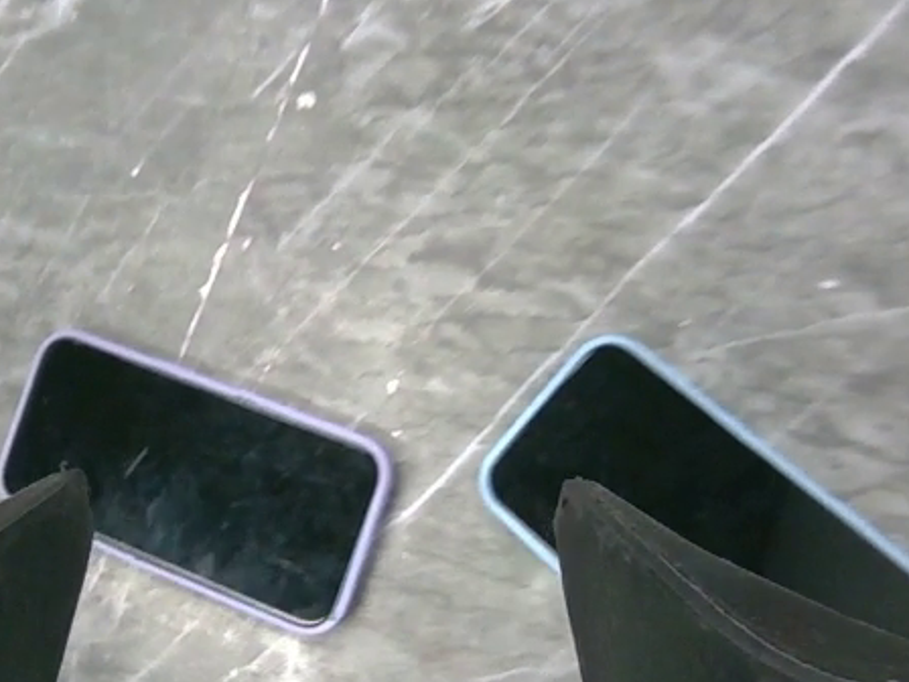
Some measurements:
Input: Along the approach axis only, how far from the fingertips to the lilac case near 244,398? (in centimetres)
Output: about 13.0 centimetres
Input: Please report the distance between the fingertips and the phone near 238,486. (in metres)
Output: about 0.187 metres
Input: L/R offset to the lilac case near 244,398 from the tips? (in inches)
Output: 1.4 inches to the left
